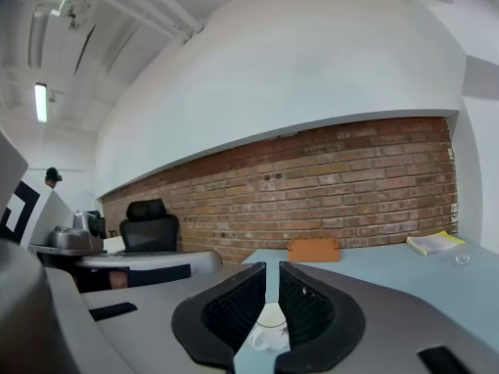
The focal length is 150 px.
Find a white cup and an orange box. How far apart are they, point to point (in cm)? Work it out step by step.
White cup: at (269, 327), depth ≈ 22.6 cm
Orange box: at (313, 250), depth ≈ 63.3 cm
Gap across the image ≈ 20.5 cm
Depth gap = 63.3 − 22.6 = 40.7 cm
Straight-line distance = √(gap across the image² + depth gap²) = √(20.5² + 40.7²) = 45.6 cm
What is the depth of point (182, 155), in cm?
95.9
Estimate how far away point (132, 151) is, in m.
1.328
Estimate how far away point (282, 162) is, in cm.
83.7
